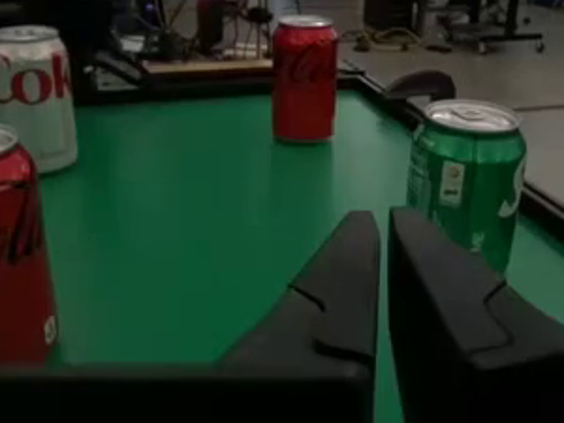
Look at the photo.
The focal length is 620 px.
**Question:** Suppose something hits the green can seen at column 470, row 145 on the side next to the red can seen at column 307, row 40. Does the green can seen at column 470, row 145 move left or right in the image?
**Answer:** Right.

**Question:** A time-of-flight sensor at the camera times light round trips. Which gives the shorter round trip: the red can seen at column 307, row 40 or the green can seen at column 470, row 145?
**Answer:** The green can.

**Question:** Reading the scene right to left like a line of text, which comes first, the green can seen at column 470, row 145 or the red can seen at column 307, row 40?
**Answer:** The green can.

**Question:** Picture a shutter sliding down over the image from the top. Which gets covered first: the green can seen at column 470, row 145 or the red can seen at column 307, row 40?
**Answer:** The red can.

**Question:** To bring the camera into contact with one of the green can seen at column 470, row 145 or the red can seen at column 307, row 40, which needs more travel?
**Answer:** The red can.

